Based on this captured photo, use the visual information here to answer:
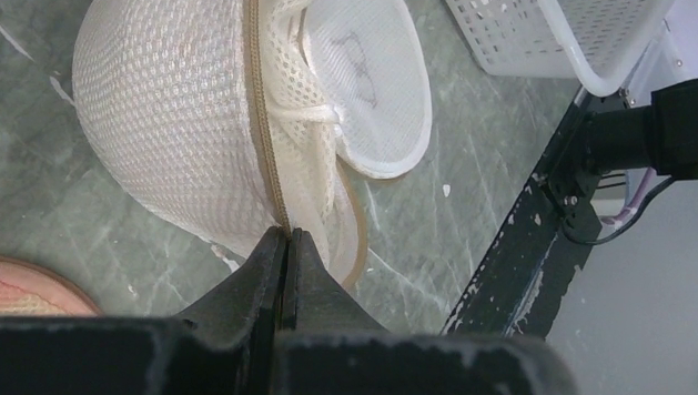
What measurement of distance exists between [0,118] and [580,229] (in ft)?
1.687

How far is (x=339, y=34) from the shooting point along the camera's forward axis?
0.331 meters

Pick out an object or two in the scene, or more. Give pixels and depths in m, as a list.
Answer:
- bag (175, 80): 0.147 m

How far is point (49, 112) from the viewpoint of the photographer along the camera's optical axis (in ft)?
0.764

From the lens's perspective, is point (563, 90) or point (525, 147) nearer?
point (525, 147)

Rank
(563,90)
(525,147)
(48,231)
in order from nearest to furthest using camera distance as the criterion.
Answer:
(48,231), (525,147), (563,90)

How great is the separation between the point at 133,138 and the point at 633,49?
38.9 centimetres

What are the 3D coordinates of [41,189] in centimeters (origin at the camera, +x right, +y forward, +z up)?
(-15.6, 23.0, 0.4)

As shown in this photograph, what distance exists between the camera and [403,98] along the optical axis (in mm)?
371

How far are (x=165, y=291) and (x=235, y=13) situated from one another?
0.186 meters

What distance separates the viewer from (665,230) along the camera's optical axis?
2.139 feet

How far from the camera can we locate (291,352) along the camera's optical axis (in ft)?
0.108

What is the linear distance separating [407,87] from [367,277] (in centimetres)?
15.1

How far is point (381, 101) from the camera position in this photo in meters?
0.352

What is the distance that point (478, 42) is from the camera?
1.367ft

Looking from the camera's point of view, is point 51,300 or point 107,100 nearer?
point 107,100

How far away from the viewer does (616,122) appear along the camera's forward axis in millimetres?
501

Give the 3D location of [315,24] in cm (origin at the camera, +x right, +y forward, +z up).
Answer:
(-2.3, 31.8, 11.6)
